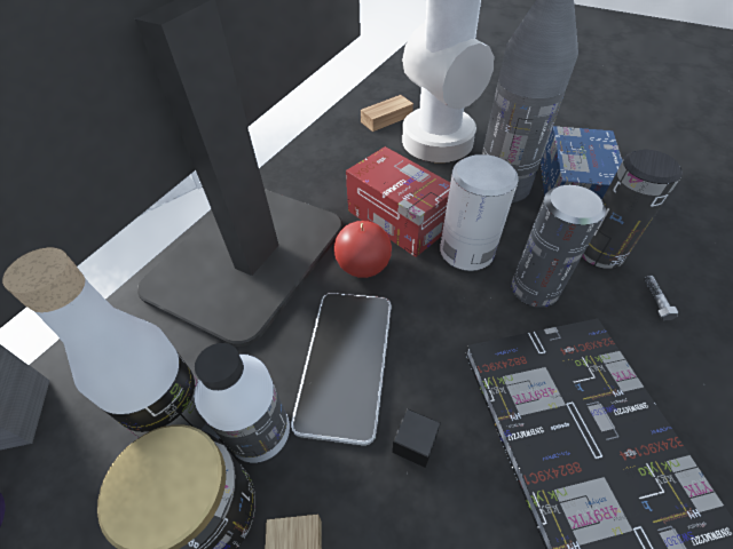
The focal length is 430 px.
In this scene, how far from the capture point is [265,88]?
1.461ft

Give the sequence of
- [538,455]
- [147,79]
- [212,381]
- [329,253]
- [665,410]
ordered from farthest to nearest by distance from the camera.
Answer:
1. [329,253]
2. [665,410]
3. [538,455]
4. [147,79]
5. [212,381]

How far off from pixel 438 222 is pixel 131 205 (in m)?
0.324

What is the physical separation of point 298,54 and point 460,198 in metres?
0.243

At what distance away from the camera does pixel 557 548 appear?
31.8cm

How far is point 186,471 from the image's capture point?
0.928 ft

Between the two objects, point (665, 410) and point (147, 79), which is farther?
point (665, 410)

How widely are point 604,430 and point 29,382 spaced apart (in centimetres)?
52.4

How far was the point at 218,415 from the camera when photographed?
0.990ft

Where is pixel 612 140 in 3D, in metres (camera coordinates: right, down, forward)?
(0.328, -0.180, 0.570)

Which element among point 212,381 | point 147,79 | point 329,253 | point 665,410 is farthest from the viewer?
point 329,253

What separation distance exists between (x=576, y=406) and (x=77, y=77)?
465 mm

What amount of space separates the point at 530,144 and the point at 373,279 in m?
0.250

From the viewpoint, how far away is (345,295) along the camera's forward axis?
0.480 m

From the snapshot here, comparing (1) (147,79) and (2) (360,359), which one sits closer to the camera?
(1) (147,79)

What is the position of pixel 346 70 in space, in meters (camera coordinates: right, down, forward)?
(-0.109, -1.109, 2.315)

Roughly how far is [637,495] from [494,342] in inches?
6.50

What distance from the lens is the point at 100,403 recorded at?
27.4 centimetres

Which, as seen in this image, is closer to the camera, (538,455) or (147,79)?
(147,79)

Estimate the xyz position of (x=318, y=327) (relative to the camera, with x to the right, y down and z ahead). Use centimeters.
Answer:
(-5.0, 5.7, 45.3)

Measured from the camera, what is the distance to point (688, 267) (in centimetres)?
50.6

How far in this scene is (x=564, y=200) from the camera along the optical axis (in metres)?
0.386

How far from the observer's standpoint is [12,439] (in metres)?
0.377
